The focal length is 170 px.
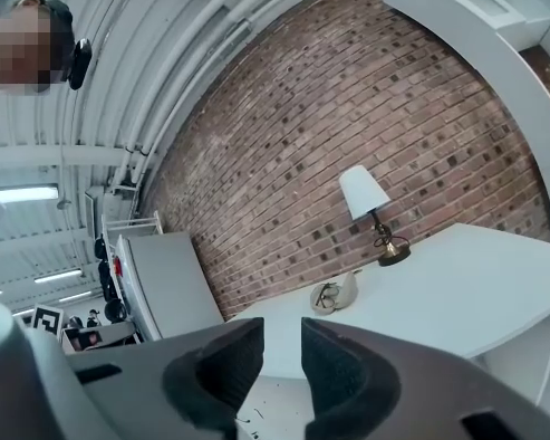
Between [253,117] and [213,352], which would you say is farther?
[253,117]

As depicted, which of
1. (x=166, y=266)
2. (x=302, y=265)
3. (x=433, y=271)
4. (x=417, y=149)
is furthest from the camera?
(x=166, y=266)

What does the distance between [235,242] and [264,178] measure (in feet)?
1.568

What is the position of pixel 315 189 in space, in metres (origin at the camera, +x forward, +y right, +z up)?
(0.824, 0.199, 0.155)

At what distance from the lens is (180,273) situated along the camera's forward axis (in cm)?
111.4

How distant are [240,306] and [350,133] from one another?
51.29 inches

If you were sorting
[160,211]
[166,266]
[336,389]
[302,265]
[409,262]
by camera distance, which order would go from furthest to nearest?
[160,211]
[166,266]
[302,265]
[409,262]
[336,389]

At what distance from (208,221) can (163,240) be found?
369mm

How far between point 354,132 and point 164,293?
1439 mm

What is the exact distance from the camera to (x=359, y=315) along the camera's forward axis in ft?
1.059

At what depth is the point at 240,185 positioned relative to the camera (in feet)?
3.570

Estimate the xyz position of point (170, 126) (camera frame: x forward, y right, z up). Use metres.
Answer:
(1.469, -1.056, 0.957)

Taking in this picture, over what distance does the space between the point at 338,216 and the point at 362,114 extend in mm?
500

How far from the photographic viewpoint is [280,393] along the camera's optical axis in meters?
0.192

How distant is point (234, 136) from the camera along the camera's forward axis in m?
1.099

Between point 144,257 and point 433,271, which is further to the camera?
point 144,257

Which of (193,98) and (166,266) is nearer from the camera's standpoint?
(166,266)

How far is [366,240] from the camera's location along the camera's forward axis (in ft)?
2.291

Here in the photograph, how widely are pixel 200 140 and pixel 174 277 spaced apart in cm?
110.7

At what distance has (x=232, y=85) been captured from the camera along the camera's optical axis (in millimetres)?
1106

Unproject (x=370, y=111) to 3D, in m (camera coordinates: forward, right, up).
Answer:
(0.654, 0.435, 0.517)

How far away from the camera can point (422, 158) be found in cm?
55.3

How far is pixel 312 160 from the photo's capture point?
82.2cm
